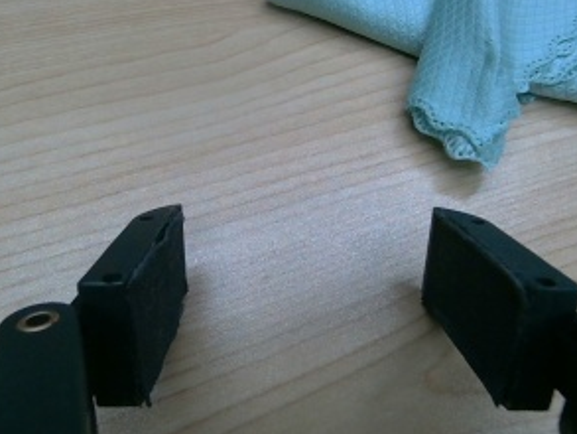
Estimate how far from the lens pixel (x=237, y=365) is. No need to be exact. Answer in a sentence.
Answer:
Pixel (x=237, y=365) sits about 4 in away.
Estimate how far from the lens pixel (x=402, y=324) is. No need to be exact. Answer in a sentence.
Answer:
Pixel (x=402, y=324) sits about 4 in away.
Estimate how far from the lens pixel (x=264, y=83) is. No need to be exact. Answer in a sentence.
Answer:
Pixel (x=264, y=83) sits about 6 in away.
